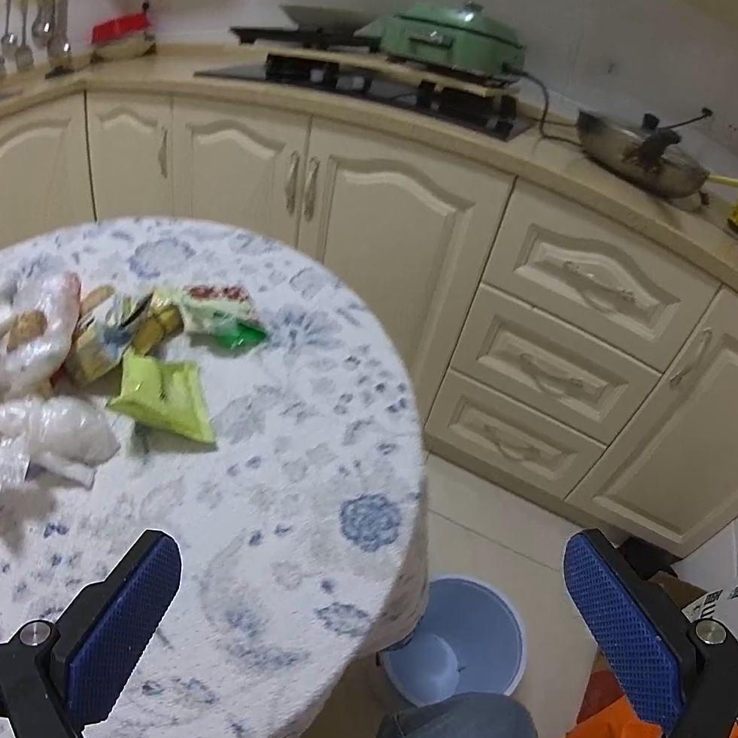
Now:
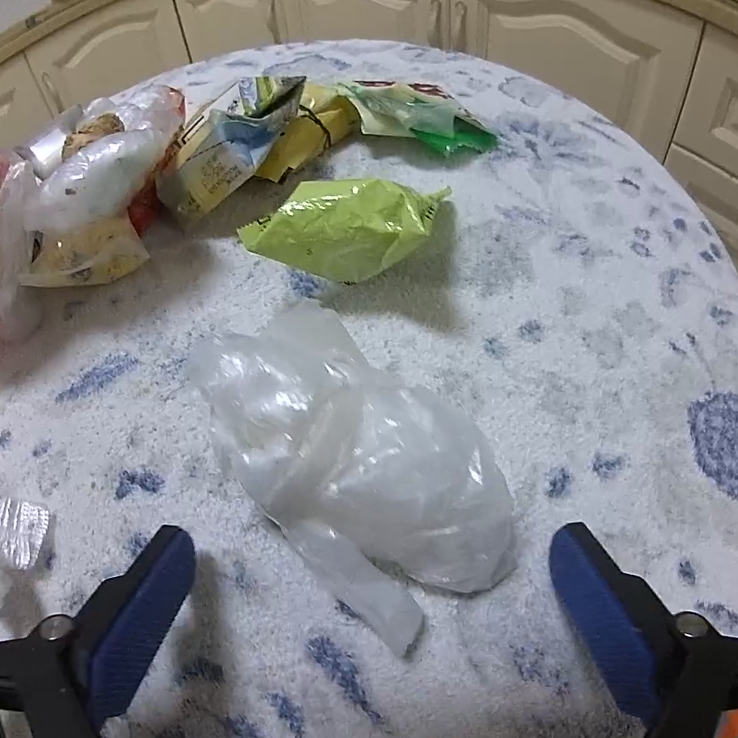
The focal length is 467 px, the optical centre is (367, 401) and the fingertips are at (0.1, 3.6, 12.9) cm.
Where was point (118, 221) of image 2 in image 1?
[44, 383]
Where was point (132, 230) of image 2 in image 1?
[50, 386]
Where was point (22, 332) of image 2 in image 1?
out of view
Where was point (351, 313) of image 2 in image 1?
[162, 451]
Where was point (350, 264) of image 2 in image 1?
[161, 426]
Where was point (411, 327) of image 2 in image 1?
[192, 459]
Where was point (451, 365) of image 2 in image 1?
[208, 480]
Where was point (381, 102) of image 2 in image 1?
[195, 313]
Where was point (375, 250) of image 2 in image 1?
[172, 421]
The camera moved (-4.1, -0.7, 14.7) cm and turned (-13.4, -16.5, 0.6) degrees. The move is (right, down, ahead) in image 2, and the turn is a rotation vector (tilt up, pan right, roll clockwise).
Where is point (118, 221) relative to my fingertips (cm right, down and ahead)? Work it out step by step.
In image 1: (44, 383)
Lens distortion: too large to triangulate
Depth by eye ≈ 15.3 cm
Right of the camera ≈ -9.7 cm
Down from the camera ≈ -7.0 cm
From the fingertips = (right, down, depth) - fingertips = (-9.7, -7.0, 15.3) - (0.1, 3.6, 12.9) = (-9.8, -10.6, 2.4) cm
Would closing now pinch that exact spot? no
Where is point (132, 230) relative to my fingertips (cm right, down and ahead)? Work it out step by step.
In image 1: (50, 386)
Lens distortion: too large to triangulate
Depth by eye ≈ 16.0 cm
Right of the camera ≈ -9.4 cm
Down from the camera ≈ -6.8 cm
From the fingertips = (right, down, depth) - fingertips = (-9.4, -6.8, 16.0) - (0.1, 3.6, 12.9) = (-9.5, -10.4, 3.1) cm
Would closing now pinch that exact spot? no
